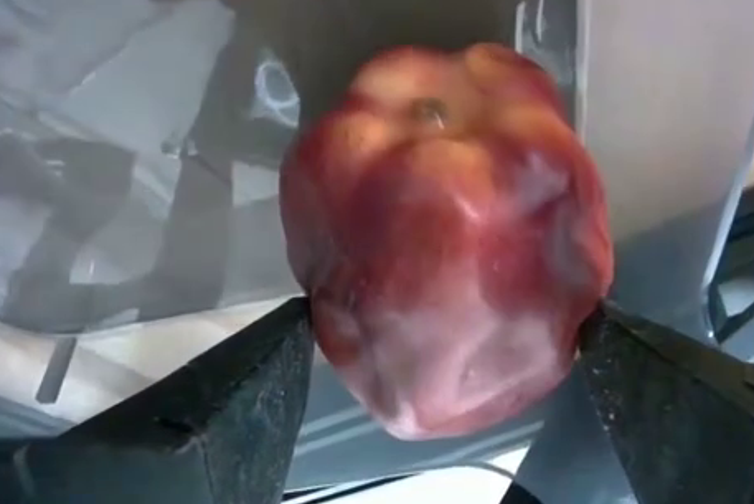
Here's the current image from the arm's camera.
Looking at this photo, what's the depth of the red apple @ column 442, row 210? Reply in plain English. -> It's 8.4 cm away.
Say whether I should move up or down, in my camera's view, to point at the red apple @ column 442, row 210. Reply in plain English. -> It has to go up to point at the red apple @ column 442, row 210.
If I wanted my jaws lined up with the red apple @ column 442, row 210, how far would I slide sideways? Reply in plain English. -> 0.6 cm left or so.
